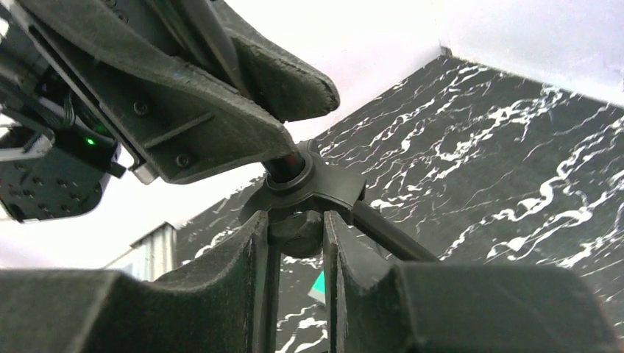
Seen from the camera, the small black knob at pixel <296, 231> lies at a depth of 13.8 cm.
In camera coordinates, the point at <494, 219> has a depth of 39.8 cm.
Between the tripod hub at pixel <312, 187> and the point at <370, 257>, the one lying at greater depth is the tripod hub at pixel <312, 187>.
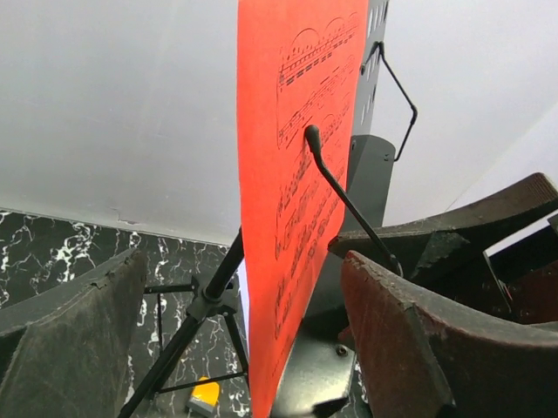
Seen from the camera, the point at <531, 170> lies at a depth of 90.4 cm.
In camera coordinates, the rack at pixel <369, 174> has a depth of 40.6 cm.
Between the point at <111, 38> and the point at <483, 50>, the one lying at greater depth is the point at <483, 50>.
